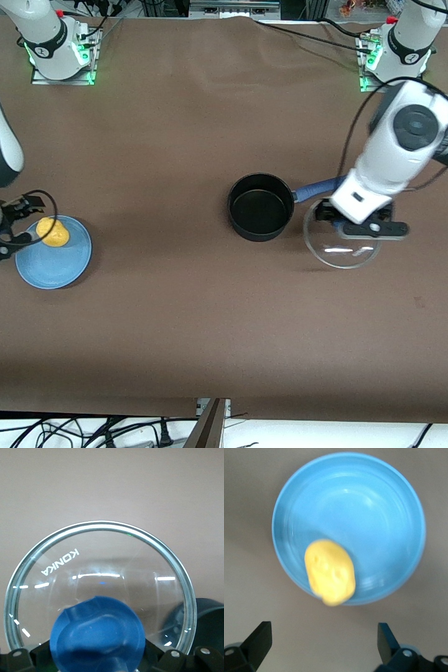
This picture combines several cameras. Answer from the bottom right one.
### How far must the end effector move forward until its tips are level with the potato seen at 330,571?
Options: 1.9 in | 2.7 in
2.7 in

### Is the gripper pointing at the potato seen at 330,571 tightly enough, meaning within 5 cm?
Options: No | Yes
Yes

